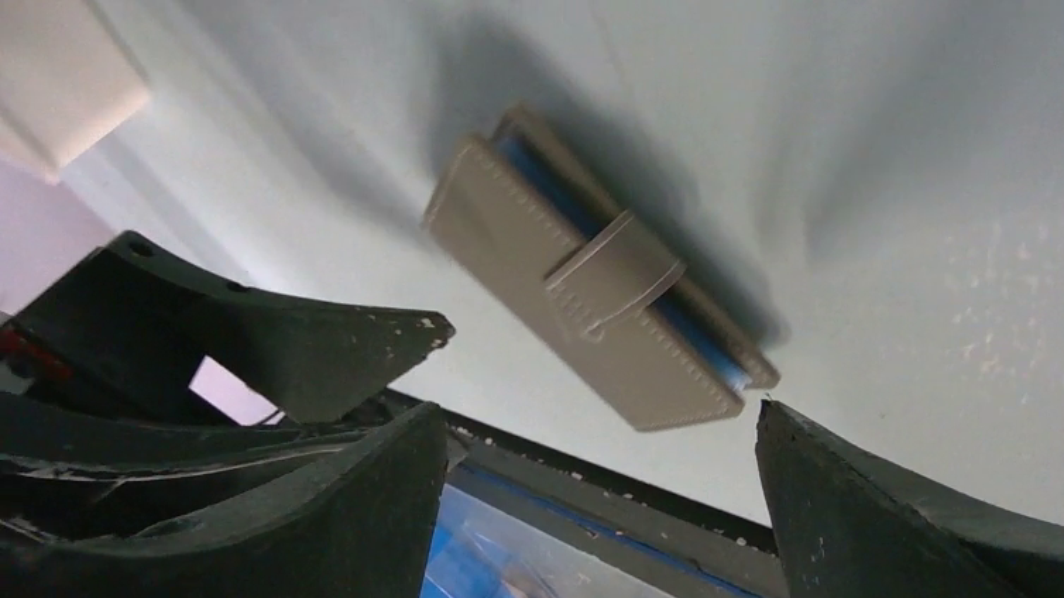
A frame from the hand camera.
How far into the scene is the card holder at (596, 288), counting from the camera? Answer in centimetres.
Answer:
Approximately 16.0 cm.
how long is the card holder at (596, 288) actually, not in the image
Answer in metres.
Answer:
Somewhere around 0.102 m.
